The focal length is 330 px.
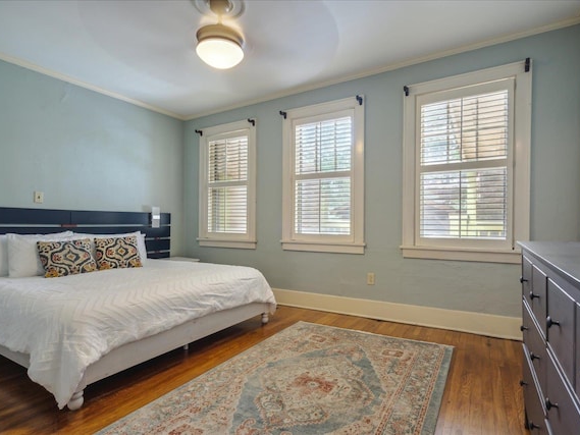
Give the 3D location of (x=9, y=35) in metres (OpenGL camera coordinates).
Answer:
(-2.34, 1.52, -2.83)

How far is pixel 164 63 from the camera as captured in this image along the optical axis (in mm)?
3289

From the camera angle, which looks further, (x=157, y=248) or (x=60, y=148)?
(x=157, y=248)

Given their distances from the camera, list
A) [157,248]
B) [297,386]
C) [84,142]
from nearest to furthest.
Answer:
[297,386], [84,142], [157,248]

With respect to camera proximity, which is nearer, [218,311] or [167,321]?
[167,321]

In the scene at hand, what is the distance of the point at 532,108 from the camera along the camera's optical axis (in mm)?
2711

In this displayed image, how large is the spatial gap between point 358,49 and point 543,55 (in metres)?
1.52

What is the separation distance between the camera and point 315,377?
7.08 feet

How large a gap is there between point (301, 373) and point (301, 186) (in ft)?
7.30

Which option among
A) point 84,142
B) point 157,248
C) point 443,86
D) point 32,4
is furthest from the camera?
point 157,248

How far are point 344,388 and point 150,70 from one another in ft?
11.2

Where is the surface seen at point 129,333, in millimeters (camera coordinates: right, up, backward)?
(-976, -709, -2051)

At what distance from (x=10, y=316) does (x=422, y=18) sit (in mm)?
3540

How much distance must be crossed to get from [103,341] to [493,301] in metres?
3.01

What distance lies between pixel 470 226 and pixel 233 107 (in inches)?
128

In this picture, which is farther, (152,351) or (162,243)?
(162,243)

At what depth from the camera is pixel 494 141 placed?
2859 mm

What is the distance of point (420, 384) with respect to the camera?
6.69 feet

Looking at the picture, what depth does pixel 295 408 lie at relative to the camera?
5.96 feet

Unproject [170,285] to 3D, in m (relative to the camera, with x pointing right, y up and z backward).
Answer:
(-0.86, -0.50, -2.43)

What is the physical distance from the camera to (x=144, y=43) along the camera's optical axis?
114 inches

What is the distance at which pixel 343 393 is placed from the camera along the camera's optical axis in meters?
1.96

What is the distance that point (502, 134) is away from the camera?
2.83 meters
